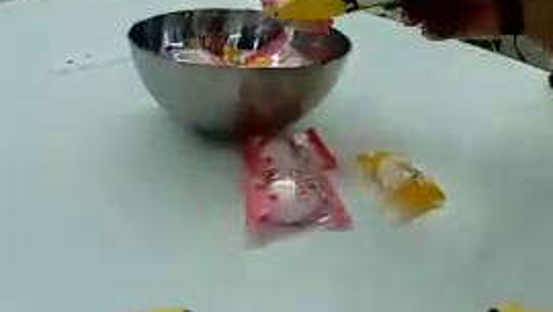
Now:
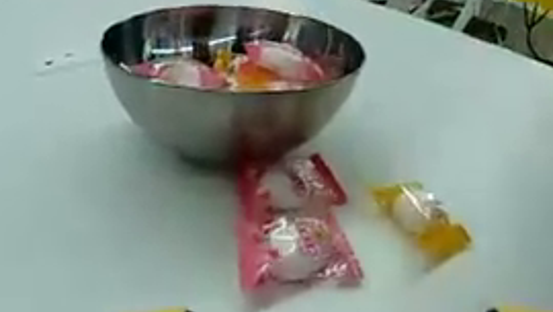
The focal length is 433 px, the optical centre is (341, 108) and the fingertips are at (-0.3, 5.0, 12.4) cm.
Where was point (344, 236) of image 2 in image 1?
[334, 192]
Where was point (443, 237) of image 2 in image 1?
[418, 192]
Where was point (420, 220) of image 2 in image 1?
[399, 179]
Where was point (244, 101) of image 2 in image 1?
[251, 76]
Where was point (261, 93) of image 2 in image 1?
[265, 69]
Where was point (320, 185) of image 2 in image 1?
[314, 154]
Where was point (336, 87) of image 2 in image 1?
[328, 67]
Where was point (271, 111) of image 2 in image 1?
[273, 85]
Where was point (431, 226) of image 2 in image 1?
[407, 184]
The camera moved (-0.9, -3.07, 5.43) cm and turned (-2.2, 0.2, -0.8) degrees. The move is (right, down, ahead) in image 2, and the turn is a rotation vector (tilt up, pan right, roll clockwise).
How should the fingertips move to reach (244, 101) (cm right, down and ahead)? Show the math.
In image 1: (251, 76)
Lens distortion: small
Without the rotation = (251, 76) rotated by (2.2, -0.2, 0.8) degrees = (250, 58)
Parallax in y = 58 - 101 = -43 px
Pixels from centre = 58 - 108 = -50 px
Depth = (focal length · move down - pixels from centre · move ahead) / parallax = (433 · (-3.07) - (-50) · 5.43) / (-43) = (-1329.31 - (-271.5)) / (-43) = -1057.81 / (-43) = 24.6 cm
Right of the camera = (x - centre x) · depth / focal length = (244 - 341) · 24.6 / 433 = -5.5 cm
Down from the camera = (y - centre y) · depth / focal length = (101 - 108) · 24.6 / 433 = -0.4 cm
Offset = (right, down, depth) - fingertips = (-5.5, -0.4, 24.6) - (-0.3, 5.0, 12.4) = (-5.2, -5.4, 12.2) cm
Between the fingers? no
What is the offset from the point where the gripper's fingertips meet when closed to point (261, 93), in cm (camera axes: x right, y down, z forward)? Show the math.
In image 1: (265, 69)
Lens distortion: small
Without the rotation = (265, 69) rotated by (2.2, -0.2, 0.8) degrees = (264, 51)
Parallax in y = 51 - 93 = -42 px
Pixels from centre = 51 - 108 = -57 px
Depth = (focal length · move down - pixels from centre · move ahead) / parallax = (433 · (-3.07) - (-57) · 5.43) / (-42) = (-1329.31 - (-309.51)) / (-42) = -1019.8 / (-42) = 24.3 cm
Right of the camera = (x - centre x) · depth / focal length = (261 - 341) · 24.3 / 433 = -4.5 cm
Down from the camera = (y - centre y) · depth / focal length = (93 - 108) · 24.3 / 433 = -0.8 cm
Offset = (right, down, depth) - fingertips = (-4.5, -0.8, 24.3) - (-0.3, 5.0, 12.4) = (-4.2, -5.8, 11.9) cm
Between the fingers? no
